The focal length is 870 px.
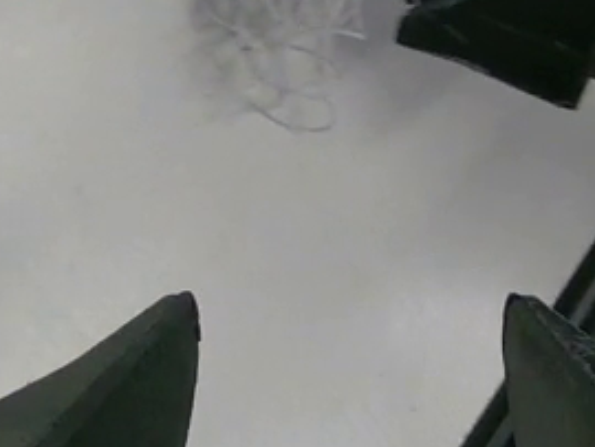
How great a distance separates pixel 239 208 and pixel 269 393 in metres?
0.078

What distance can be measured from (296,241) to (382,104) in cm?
8.2

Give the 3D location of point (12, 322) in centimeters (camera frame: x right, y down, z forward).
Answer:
(-9.3, 3.2, 29.1)

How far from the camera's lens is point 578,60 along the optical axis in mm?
331

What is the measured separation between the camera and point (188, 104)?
0.334m

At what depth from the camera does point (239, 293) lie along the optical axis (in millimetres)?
350

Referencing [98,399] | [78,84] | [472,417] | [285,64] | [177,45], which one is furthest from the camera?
[472,417]

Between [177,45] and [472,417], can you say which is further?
[472,417]

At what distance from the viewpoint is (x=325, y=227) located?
380mm

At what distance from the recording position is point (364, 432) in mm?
398

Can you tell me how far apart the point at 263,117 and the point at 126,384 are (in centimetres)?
25.7

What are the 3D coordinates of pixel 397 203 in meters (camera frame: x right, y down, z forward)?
(0.048, -0.009, 0.411)

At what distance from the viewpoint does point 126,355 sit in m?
0.113

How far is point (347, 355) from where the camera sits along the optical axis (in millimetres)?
390

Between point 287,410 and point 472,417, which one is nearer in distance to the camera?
point 287,410

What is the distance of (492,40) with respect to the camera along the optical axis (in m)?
0.336

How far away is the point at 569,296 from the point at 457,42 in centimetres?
22.9

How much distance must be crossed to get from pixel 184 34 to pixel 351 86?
0.294 feet

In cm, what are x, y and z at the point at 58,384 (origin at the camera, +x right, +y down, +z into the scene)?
(-2.8, 1.9, 10.4)

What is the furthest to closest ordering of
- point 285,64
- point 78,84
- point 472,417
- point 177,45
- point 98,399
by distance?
point 472,417
point 285,64
point 177,45
point 78,84
point 98,399

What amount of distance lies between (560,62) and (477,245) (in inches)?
5.46

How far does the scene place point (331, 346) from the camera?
0.383 m
